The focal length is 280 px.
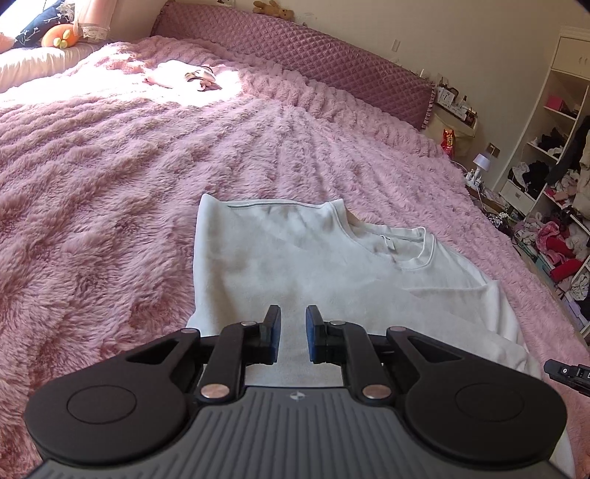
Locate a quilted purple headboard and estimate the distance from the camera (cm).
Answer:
(295,48), 141.3 cm

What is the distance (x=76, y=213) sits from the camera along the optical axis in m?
0.208

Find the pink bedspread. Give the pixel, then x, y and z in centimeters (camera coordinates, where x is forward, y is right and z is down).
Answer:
(111, 177), at (26.9, -22.1, -8.3)

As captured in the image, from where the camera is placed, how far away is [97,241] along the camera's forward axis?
0.191m

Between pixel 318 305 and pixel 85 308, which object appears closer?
pixel 85 308

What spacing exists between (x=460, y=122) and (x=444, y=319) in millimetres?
2002

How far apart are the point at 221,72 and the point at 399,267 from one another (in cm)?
131.0

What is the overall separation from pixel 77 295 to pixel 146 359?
0.134 metres

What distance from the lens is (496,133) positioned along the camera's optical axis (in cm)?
184.7

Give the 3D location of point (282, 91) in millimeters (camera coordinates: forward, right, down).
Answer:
(1198, -64, -763)

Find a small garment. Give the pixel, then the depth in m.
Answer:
(184, 76), 0.867 m

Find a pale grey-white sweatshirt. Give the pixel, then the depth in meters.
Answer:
(295,258), 0.282 meters

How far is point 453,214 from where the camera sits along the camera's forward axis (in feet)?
2.340

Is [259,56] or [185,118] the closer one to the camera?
[185,118]

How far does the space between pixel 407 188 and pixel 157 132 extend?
0.592 m

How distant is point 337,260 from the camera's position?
0.311m

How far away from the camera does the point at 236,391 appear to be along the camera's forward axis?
0.061 metres

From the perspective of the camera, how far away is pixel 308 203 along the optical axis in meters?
0.391

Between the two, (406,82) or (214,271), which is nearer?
(214,271)

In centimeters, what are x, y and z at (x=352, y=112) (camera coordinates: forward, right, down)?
(130.5, 29.6, -70.2)

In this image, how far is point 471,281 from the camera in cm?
38.8
